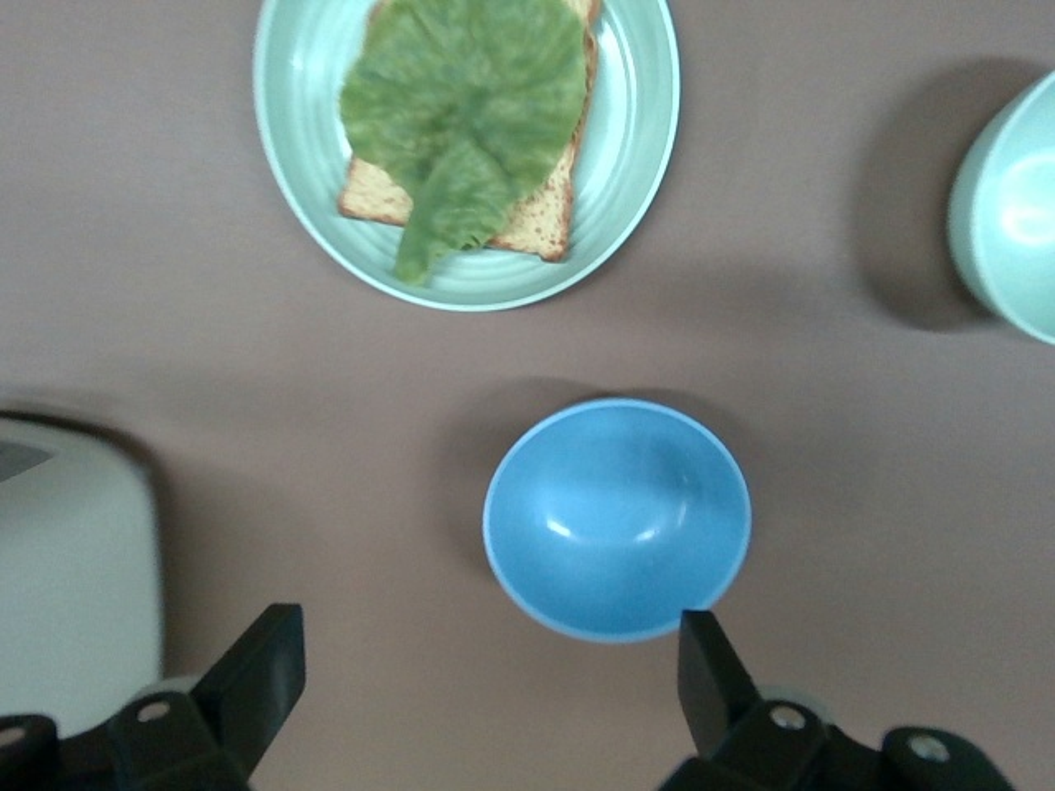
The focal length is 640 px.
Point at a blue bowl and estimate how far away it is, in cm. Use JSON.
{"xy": [617, 510], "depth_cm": 37.4}
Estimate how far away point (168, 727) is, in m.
0.100
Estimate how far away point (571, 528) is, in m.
0.375
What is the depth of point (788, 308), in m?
0.347
